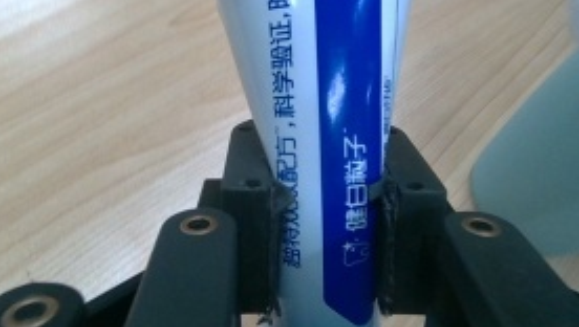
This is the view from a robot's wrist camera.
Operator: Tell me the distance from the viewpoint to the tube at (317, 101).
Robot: 79 millimetres.
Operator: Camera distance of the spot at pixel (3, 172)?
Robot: 218 millimetres.
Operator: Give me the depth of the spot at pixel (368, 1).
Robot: 75 millimetres.
